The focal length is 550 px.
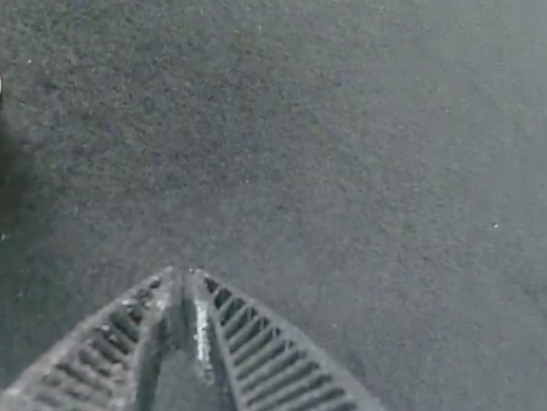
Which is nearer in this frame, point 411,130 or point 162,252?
point 162,252

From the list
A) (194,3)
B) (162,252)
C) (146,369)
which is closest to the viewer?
(146,369)

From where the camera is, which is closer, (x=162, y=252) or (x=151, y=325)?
(x=151, y=325)

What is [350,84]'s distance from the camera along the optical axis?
288 millimetres

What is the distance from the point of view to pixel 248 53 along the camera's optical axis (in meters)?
0.27

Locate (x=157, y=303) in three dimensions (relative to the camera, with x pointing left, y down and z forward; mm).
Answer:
(26, 22, 124)

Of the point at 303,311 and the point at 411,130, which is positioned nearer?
the point at 303,311

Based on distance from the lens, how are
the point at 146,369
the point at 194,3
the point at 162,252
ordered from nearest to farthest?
1. the point at 146,369
2. the point at 162,252
3. the point at 194,3

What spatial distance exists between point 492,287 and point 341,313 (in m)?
0.08

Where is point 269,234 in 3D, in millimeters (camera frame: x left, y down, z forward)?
(2, 13, 235)

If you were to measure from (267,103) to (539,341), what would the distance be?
0.17 meters

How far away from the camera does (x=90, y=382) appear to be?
97 millimetres

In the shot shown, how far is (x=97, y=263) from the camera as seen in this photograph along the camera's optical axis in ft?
0.67

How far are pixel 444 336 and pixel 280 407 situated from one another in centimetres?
17.1

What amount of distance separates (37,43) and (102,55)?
2.7cm

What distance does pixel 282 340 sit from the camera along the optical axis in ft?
0.36

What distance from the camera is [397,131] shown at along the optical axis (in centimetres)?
28.6

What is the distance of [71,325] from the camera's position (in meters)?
0.19

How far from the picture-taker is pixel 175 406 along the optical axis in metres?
0.19

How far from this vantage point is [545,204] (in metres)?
0.30

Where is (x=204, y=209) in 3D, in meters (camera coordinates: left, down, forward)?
(0.029, 0.002, 0.229)

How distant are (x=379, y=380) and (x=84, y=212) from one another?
136mm

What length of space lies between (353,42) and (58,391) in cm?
25.2
